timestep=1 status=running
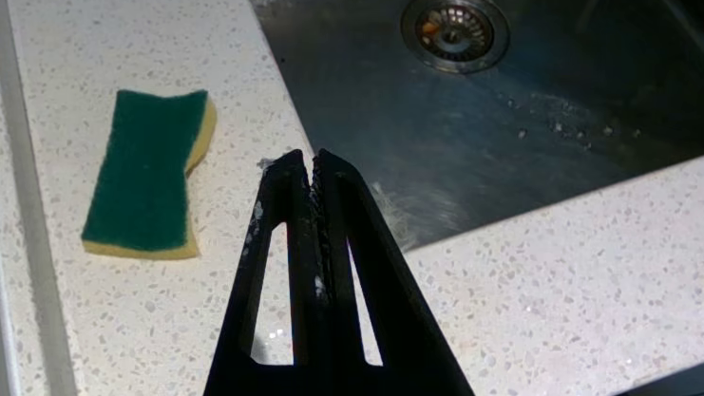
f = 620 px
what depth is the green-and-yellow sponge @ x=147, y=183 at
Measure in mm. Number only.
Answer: 346
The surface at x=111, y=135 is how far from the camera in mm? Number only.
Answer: 364
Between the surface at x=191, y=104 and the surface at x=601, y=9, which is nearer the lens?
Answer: surface at x=191, y=104
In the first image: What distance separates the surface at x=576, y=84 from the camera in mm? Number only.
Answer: 676
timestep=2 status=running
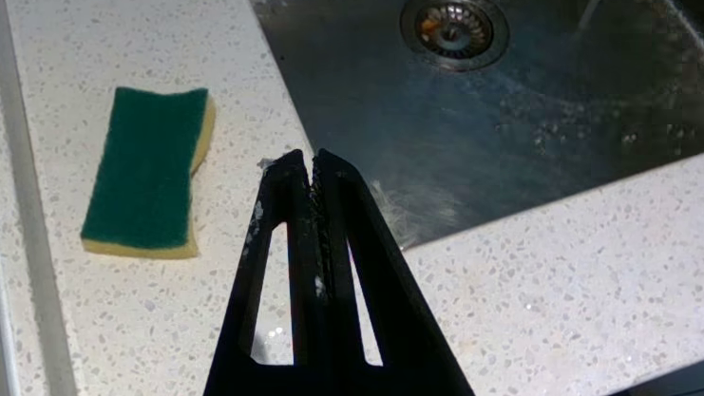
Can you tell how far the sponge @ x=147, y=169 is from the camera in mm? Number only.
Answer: 353
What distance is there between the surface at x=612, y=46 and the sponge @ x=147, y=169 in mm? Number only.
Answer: 542
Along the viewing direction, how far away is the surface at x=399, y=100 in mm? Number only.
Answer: 648
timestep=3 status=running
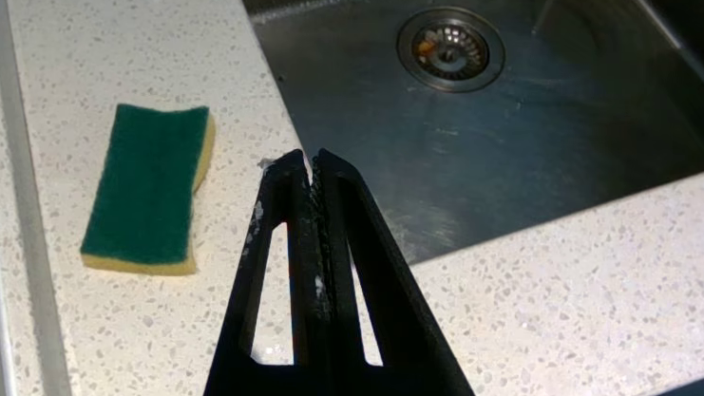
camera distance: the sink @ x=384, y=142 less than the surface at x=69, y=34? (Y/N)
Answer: N.
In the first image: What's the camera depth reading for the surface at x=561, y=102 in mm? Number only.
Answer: 664
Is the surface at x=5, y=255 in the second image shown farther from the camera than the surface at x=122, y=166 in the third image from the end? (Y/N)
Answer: N.
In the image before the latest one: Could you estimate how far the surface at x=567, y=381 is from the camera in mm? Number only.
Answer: 314
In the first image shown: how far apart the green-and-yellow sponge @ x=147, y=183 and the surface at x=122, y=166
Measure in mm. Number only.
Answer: 21
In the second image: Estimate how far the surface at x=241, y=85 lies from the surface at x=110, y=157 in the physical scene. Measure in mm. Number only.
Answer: 97
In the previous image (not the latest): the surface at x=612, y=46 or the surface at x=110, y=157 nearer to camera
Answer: surface at x=110, y=157
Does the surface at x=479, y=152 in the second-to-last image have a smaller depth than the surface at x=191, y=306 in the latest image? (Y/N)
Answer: N.
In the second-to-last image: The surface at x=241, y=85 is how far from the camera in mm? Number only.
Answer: 398
